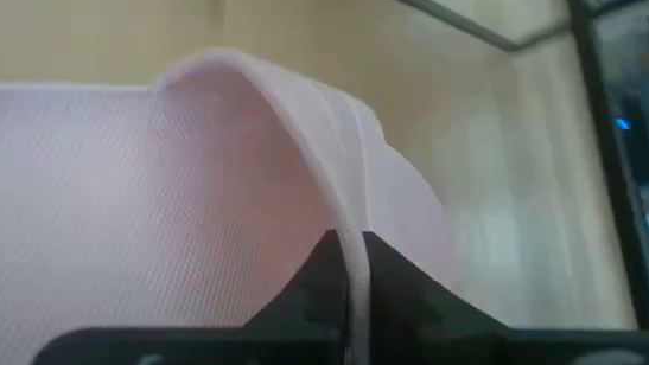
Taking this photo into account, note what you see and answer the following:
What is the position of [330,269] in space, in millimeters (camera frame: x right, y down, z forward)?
(1, 19, 82)

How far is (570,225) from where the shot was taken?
1.189 ft

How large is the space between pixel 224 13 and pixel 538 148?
30.2 cm

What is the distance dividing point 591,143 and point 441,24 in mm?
279

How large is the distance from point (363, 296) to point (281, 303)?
26mm

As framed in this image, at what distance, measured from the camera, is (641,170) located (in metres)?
2.399

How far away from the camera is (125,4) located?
0.146 meters

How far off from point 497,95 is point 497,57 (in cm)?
4.0

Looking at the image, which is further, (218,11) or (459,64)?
(459,64)

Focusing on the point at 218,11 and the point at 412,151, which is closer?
the point at 218,11

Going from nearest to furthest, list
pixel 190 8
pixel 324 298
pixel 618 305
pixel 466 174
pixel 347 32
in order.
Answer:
pixel 324 298 → pixel 190 8 → pixel 347 32 → pixel 466 174 → pixel 618 305

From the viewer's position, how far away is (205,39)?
0.165 metres

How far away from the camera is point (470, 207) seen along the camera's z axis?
0.264 meters

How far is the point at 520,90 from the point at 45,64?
359 millimetres

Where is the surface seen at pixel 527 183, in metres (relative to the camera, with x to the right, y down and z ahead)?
(0.170, 0.001, 0.325)

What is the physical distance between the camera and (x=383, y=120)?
0.745 feet

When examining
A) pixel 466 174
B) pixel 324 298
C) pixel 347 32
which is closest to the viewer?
pixel 324 298

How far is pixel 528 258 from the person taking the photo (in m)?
0.299

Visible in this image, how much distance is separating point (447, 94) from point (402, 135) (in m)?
0.068

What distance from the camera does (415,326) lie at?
0.061m

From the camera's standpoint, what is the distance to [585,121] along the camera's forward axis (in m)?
0.454

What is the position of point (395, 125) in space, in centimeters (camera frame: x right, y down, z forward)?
(4.2, -3.4, 23.3)
